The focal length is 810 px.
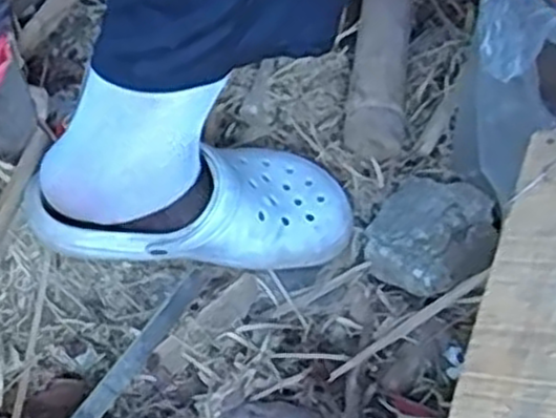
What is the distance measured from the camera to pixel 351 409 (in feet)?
2.04

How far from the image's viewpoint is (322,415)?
0.61 m

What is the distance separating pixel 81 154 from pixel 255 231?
0.505 feet

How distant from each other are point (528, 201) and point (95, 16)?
1.879 ft

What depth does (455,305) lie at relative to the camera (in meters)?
0.70

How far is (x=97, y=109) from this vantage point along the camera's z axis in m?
0.59

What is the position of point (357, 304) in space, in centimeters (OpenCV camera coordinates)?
(6.7, 8.1, 69.7)

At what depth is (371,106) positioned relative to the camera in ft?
2.49

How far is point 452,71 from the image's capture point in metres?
0.83

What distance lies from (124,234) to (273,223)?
0.12 metres

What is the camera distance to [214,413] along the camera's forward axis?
62.2 cm

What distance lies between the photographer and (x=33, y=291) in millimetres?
666

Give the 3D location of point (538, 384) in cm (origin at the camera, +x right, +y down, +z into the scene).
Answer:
(10.3, 7.0, 32.8)

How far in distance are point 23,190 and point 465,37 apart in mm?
462

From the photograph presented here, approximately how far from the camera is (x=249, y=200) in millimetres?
668

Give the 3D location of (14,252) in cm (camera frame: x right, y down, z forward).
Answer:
(-22.5, 3.7, 67.7)

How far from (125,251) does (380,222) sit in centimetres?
22.5

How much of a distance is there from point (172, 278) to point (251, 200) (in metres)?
0.10
